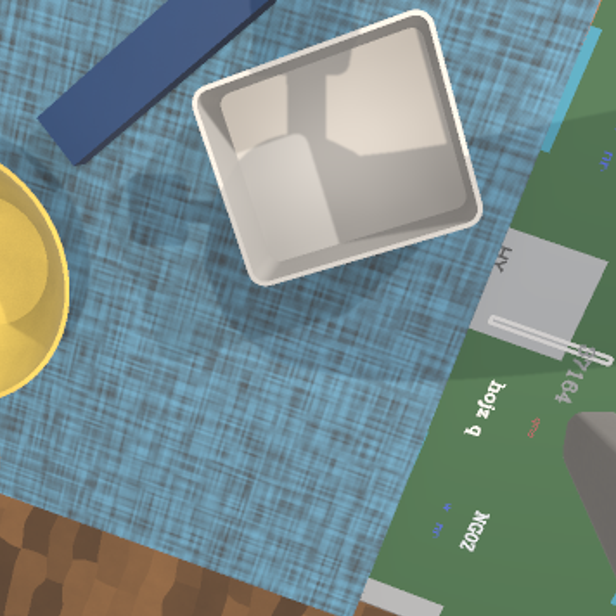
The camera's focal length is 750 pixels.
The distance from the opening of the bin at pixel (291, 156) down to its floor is 4.4 cm.
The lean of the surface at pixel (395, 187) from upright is 90 deg.
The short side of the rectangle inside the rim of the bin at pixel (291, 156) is 8.0 cm.
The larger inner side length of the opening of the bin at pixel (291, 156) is 9.3 cm.
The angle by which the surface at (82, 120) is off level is 0 deg.
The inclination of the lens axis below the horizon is 74 deg.
